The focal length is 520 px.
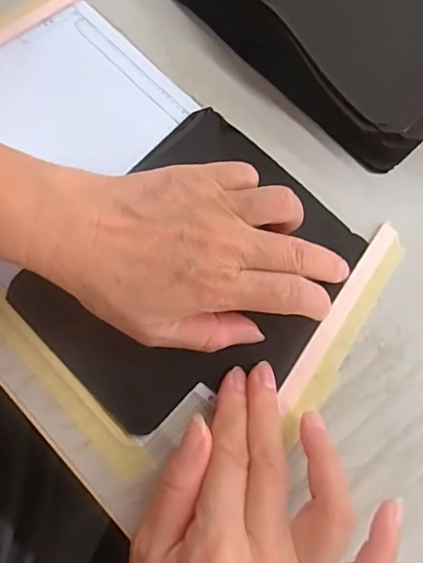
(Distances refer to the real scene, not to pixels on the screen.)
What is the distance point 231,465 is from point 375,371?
104 mm

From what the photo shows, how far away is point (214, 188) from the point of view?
271 millimetres

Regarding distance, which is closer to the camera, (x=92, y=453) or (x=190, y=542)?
(x=190, y=542)

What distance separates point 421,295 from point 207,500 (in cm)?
17.0

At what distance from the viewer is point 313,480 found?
26.7cm

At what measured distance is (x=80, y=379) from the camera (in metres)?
0.303

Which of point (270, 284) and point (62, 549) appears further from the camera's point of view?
point (62, 549)

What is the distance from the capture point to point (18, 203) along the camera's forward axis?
237 millimetres

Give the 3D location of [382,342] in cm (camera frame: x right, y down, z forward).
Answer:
(9.8, 3.3, 31.6)

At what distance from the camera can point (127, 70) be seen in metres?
0.326

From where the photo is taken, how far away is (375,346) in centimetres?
31.5

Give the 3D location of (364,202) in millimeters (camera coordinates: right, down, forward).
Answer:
(94, -51, 325)

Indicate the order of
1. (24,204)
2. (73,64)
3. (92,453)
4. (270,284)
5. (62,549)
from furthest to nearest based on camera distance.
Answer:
(62,549), (73,64), (92,453), (270,284), (24,204)

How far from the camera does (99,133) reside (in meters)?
0.326

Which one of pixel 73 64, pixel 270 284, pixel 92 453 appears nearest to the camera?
pixel 270 284

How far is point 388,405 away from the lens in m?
0.310

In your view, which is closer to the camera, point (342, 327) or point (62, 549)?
point (342, 327)

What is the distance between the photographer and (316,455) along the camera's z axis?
273 millimetres

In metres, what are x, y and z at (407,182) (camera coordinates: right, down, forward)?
(0.123, -0.064, 0.330)

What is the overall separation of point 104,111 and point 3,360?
16.4cm

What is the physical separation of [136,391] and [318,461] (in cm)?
10.2

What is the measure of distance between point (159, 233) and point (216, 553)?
0.140m

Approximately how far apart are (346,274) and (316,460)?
102 millimetres
